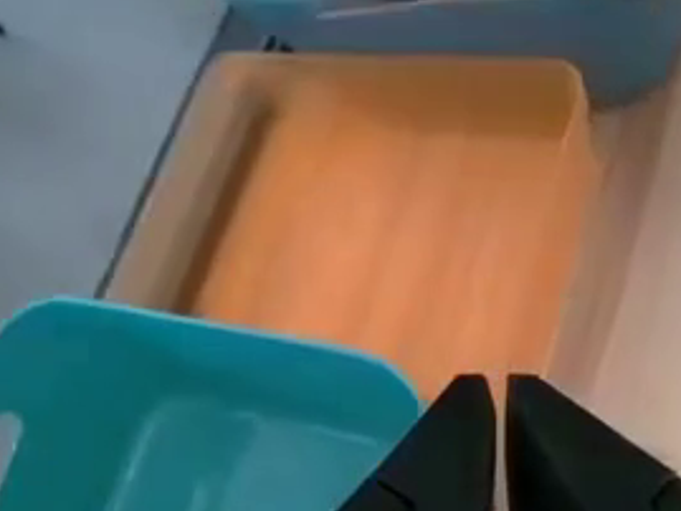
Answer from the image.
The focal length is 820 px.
Does the spot at pixel [84, 269] appear deeper in the image than the spot at pixel [72, 335]? Format: JSON -> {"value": true}
How far away does the spot at pixel [8, 251] sit from the point where this was shot (m)? Format: JSON -> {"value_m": 2.12}
Between the spot at pixel [8, 251] and the spot at pixel [127, 216], what's the distance (m)? Format: JSON -> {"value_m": 0.37}
What's the range from the camera to the spot at pixel [127, 216] (m)? Format: JSON -> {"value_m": 1.97}
Okay, the spot at pixel [246, 380] versus the spot at pixel [94, 97]: which one's closer to the camera? Format: JSON -> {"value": "spot at pixel [246, 380]"}
Tell me the distance from the viewpoint to the spot at pixel [340, 18]. [m] Format: JSON -> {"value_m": 0.45}
Let me check the distance from the spot at pixel [246, 380] to the spot at pixel [340, 18]. [m] Format: JSON -> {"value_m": 0.20}
